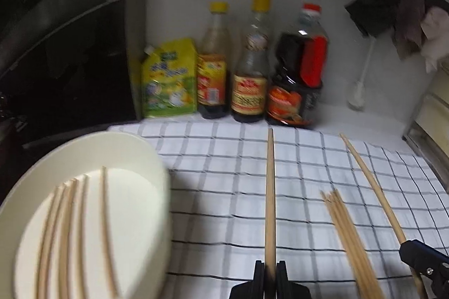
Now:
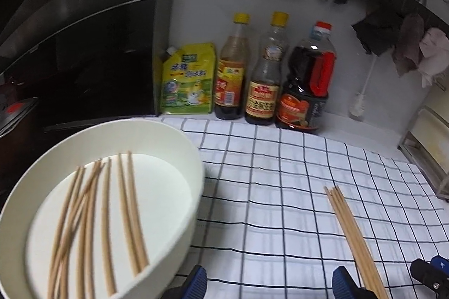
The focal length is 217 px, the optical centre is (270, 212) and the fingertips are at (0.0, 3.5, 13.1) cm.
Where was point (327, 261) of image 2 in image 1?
[323, 284]
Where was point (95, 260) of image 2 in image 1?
[72, 293]
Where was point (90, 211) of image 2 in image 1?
[67, 236]
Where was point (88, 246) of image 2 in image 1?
[66, 277]
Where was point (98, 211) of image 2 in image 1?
[74, 236]
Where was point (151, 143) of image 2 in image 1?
[123, 157]
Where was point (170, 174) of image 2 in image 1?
[144, 190]
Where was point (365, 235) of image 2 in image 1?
[367, 247]
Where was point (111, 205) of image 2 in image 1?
[86, 229]
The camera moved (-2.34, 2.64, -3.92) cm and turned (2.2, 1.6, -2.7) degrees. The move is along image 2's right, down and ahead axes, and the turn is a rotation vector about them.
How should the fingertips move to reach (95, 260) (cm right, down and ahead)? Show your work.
Same point in image 1: (72, 293)
Lens distortion: too large to triangulate
Depth by eye ≈ 16.6 cm
Right of the camera ≈ -18.0 cm
Down from the camera ≈ 4.9 cm
From the fingertips = (right, down, depth) - fingertips = (-18.0, 4.9, 16.6) - (0.0, 3.5, 13.1) = (-18.0, 1.4, 3.5) cm
Between the fingers? no
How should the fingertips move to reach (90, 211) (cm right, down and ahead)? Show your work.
Same point in image 1: (67, 236)
Lens distortion: too large to triangulate
Depth by eye ≈ 19.8 cm
Right of the camera ≈ -22.1 cm
Down from the camera ≈ -0.2 cm
From the fingertips = (right, down, depth) - fingertips = (-22.1, -0.2, 19.8) - (0.0, 3.5, 13.1) = (-22.1, -3.7, 6.7) cm
Between the fingers? no
